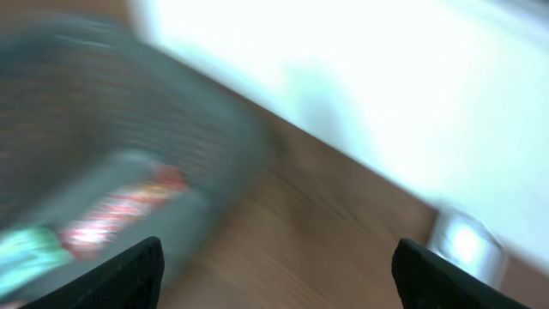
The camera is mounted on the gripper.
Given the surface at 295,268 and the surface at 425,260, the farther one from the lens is the surface at 295,268.
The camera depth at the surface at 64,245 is 43cm.
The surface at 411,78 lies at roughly 43cm from the camera.
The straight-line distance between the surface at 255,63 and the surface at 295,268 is 39cm.
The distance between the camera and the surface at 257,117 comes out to 62cm.
